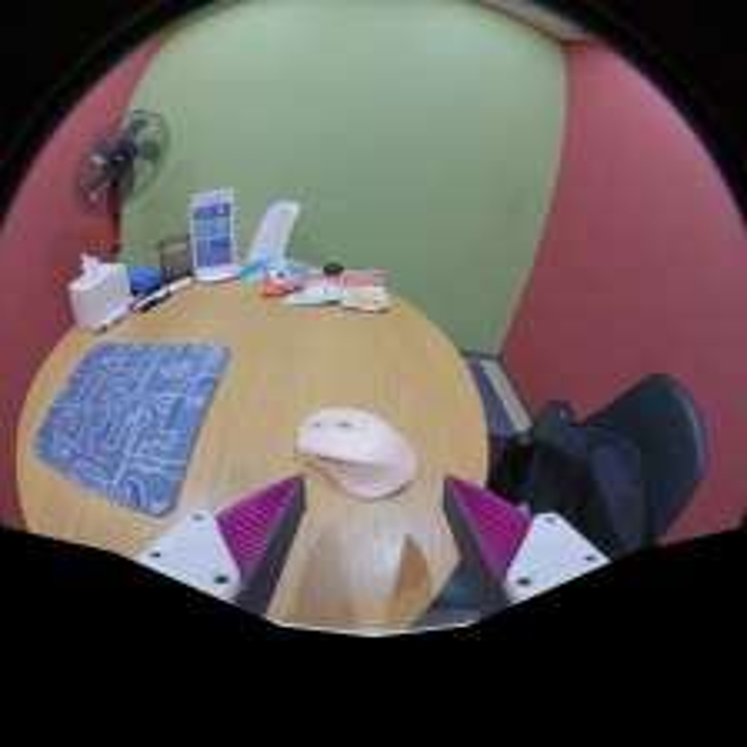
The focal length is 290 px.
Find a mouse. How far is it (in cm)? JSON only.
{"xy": [361, 451], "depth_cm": 23.7}
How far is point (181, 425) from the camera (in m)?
0.252
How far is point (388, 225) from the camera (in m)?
1.234
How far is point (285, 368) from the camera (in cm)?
35.4
